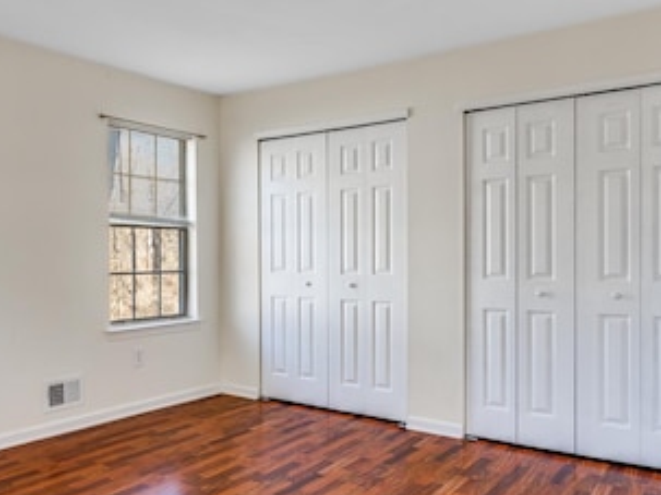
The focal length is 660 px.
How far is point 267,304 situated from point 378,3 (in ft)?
8.19

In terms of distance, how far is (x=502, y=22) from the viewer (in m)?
3.92

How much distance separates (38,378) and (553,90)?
137 inches

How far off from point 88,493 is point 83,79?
8.55ft

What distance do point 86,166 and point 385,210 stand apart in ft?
6.71

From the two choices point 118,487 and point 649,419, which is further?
point 649,419

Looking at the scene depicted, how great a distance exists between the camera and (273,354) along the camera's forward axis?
5.15 m

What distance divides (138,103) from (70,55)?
0.64 m

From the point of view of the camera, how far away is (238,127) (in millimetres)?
5234

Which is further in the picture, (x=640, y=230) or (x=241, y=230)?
(x=241, y=230)

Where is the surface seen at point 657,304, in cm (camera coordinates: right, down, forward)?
(165, 30, 385)

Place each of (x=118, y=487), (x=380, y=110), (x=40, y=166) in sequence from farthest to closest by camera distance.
(x=380, y=110) > (x=40, y=166) > (x=118, y=487)

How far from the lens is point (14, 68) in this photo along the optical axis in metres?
3.66

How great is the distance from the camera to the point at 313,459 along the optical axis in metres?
3.75

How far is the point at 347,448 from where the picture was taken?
4000 mm

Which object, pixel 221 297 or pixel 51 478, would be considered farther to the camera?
pixel 221 297

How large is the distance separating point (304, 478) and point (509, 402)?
1.47 m

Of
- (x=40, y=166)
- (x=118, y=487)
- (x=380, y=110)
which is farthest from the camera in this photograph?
(x=380, y=110)

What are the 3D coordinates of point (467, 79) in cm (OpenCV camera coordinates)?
(80, -104, 434)

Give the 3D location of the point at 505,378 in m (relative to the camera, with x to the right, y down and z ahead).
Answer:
(1.00, 0.79, 4.26)

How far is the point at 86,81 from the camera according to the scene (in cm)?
414

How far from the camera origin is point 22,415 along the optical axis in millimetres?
3694

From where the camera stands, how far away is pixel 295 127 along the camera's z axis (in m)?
4.96
